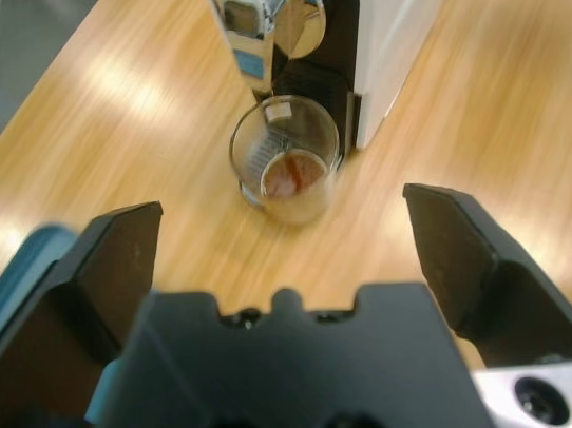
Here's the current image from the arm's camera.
The spot at (34, 135) appears at a camera distance of 37.8 centimeters.
Comparing the spot at (21, 255) with the spot at (40, 100), the object at greater depth is the spot at (40, 100).
The estimated distance from the spot at (452, 144) to the spot at (34, 135) is 46.9 centimeters.
The z-distance from the camera to the spot at (452, 144) is 29.8 centimeters.
The z-distance from the camera to the spot at (188, 424) is 3.7 centimeters.
